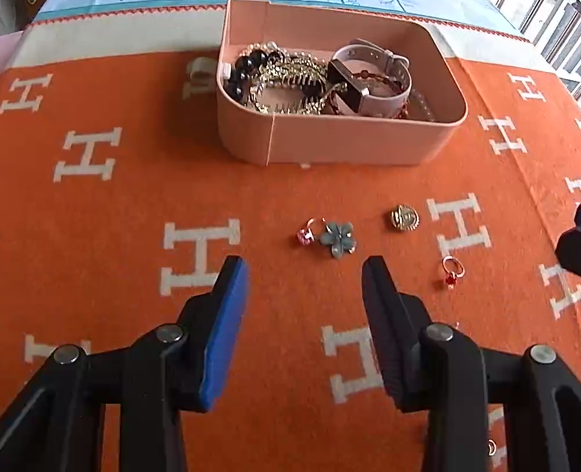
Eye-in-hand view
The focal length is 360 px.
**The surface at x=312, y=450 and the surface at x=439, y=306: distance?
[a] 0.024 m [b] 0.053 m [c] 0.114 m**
[c] 0.114 m

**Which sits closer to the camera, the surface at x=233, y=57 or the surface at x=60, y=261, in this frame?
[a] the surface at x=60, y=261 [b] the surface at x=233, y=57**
[a] the surface at x=60, y=261

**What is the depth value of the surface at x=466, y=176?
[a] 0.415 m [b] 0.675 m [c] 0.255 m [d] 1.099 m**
[c] 0.255 m

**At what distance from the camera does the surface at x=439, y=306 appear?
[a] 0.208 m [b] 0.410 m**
[a] 0.208 m

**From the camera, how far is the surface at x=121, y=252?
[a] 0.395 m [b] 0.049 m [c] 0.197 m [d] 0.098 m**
[c] 0.197 m

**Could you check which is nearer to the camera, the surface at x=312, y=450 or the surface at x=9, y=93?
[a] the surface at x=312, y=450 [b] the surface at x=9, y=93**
[a] the surface at x=312, y=450

